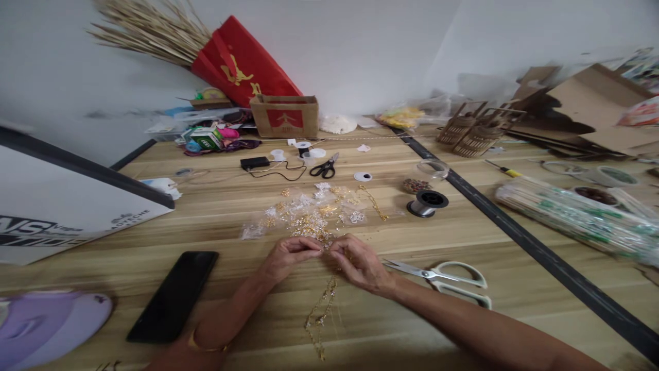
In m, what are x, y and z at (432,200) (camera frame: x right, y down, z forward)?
(0.252, 0.036, 0.367)

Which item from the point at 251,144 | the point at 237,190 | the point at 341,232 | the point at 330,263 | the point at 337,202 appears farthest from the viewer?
the point at 251,144

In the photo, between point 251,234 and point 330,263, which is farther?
point 251,234

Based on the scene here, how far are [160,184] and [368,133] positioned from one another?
839 mm

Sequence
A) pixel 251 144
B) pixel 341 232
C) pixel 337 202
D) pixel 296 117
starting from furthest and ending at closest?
pixel 251 144
pixel 296 117
pixel 337 202
pixel 341 232

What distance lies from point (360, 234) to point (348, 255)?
0.108 metres

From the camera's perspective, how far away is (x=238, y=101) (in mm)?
719

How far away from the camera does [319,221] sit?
1.304ft

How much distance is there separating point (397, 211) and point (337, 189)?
6.93 inches

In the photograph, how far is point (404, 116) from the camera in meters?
0.758

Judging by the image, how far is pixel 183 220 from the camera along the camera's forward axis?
1.383 ft

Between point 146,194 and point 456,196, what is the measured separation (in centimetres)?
84.1

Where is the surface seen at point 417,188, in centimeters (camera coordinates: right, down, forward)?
(26.0, 0.0, 43.8)

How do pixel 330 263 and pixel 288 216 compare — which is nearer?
pixel 330 263

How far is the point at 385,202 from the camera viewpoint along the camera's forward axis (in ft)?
1.449

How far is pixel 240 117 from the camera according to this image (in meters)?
0.734

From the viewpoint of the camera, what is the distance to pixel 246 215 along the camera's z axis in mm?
422

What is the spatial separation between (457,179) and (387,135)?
401 mm

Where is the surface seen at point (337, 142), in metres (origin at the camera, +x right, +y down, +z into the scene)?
(0.062, -0.264, 0.694)

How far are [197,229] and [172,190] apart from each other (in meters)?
0.236

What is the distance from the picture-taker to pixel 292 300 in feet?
0.913

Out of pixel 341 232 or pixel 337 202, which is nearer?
pixel 341 232

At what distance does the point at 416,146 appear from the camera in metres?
0.654
